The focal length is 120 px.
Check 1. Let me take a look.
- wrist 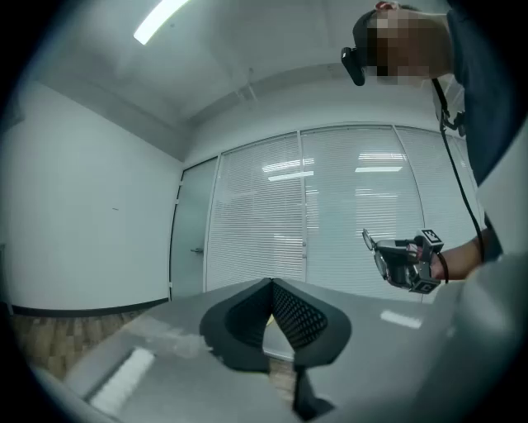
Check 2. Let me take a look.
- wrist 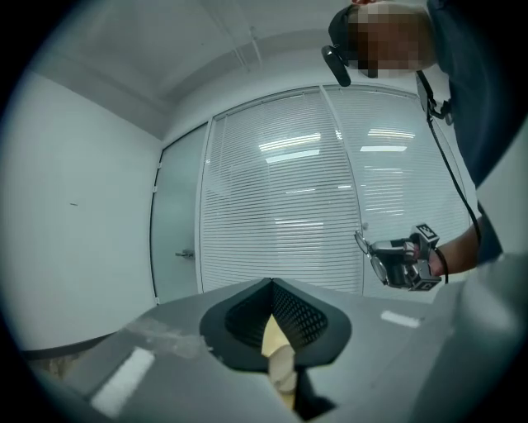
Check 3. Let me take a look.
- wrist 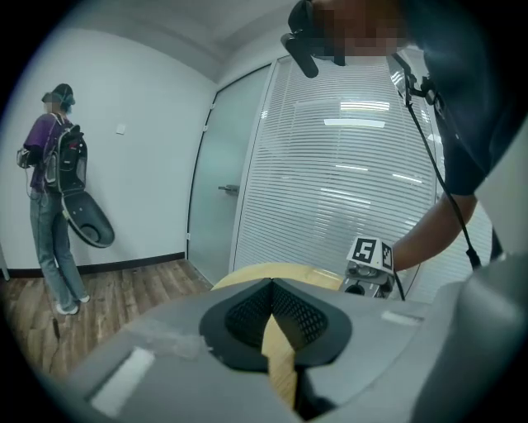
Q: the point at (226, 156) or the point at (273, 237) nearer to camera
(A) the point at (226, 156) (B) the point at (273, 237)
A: (B) the point at (273, 237)
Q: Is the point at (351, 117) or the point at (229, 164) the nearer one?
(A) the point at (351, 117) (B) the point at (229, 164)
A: (A) the point at (351, 117)
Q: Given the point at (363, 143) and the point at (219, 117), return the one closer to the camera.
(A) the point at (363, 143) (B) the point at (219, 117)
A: (A) the point at (363, 143)
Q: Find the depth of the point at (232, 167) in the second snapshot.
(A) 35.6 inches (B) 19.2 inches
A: (A) 35.6 inches
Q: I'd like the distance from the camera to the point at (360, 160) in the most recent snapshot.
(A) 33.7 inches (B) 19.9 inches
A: (B) 19.9 inches
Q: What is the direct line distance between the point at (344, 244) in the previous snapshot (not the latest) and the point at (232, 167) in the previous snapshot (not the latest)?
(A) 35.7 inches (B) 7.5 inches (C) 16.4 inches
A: (A) 35.7 inches
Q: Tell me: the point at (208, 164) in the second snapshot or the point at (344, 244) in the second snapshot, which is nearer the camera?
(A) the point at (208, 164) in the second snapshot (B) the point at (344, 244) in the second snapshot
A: (B) the point at (344, 244) in the second snapshot
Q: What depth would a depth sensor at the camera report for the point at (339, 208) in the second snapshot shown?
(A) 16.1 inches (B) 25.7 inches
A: (B) 25.7 inches
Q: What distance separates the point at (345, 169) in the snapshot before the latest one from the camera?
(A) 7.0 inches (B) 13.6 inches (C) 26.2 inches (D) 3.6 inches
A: (C) 26.2 inches
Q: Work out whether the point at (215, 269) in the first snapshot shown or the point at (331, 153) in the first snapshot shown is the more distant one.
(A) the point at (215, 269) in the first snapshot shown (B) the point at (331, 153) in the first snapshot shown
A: (A) the point at (215, 269) in the first snapshot shown
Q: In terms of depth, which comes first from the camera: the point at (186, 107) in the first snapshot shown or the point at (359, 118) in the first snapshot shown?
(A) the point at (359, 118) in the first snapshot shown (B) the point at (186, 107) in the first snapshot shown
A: (A) the point at (359, 118) in the first snapshot shown
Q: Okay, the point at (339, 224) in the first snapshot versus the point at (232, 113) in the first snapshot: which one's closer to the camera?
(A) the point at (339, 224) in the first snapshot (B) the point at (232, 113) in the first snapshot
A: (A) the point at (339, 224) in the first snapshot
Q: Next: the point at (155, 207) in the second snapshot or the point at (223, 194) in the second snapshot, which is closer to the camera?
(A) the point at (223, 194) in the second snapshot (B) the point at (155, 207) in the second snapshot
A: (A) the point at (223, 194) in the second snapshot
